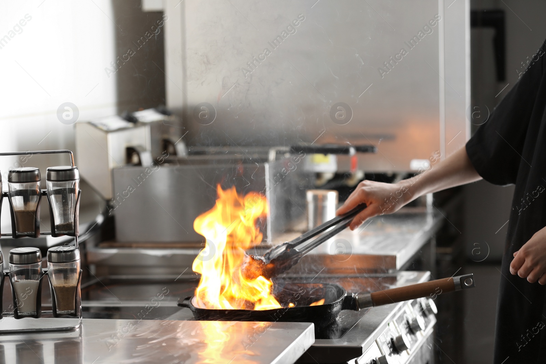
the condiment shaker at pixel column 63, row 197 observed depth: 1.4m.
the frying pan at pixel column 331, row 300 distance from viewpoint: 1.5m.
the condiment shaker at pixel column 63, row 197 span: 0.1m.
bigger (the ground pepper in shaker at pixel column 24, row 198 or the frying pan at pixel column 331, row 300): The frying pan.
